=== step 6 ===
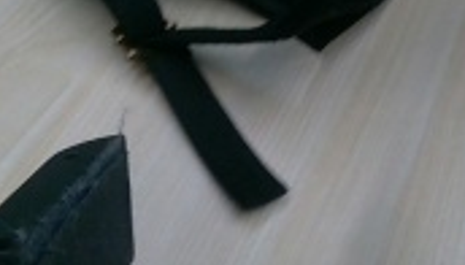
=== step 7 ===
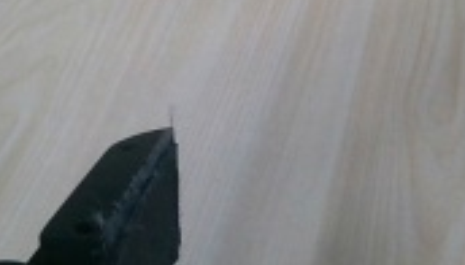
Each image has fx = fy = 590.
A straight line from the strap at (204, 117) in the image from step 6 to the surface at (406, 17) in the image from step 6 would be 9.3 cm long.
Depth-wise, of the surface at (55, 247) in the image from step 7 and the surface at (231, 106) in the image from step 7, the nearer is the surface at (55, 247) in the image from step 7.
